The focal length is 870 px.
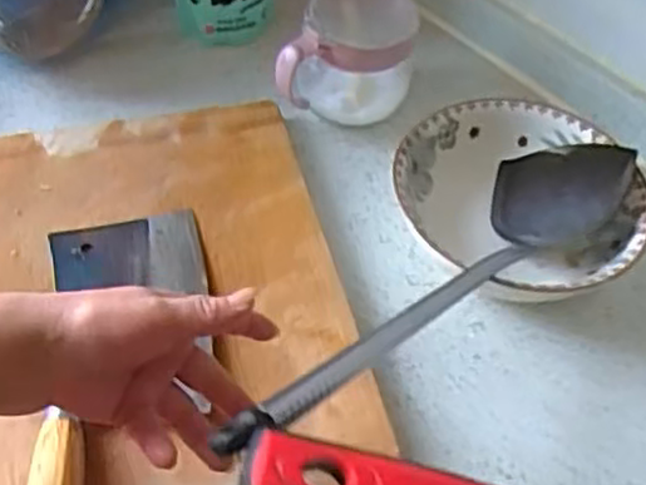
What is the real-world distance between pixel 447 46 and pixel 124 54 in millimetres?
292

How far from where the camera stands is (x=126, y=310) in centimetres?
42.1

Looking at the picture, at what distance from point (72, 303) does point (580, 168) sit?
1.372ft

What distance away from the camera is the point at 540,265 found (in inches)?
25.82

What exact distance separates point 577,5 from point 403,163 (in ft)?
0.80

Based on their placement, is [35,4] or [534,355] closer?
[534,355]

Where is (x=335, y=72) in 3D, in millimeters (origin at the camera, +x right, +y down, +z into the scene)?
(10, -142, 726)

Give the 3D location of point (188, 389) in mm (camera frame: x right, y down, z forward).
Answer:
(-75, 82, 487)

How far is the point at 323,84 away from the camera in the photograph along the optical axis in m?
0.74

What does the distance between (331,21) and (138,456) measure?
1.213 ft

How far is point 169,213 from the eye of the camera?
25.28 inches

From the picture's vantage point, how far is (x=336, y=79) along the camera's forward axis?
2.396ft

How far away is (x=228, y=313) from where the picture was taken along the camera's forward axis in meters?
0.44

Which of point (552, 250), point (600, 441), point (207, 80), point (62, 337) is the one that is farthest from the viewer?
point (207, 80)

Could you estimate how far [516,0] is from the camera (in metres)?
0.80

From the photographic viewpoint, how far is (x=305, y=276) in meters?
0.63

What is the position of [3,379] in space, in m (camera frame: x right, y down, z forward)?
(-0.157, 0.068, 0.418)

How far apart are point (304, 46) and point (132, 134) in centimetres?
15.7

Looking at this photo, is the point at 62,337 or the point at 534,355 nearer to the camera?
the point at 62,337

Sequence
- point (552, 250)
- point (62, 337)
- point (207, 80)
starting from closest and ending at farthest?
point (62, 337), point (552, 250), point (207, 80)

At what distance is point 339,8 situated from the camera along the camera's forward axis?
0.70 meters

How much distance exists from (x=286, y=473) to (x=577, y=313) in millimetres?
363

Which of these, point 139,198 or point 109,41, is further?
point 109,41
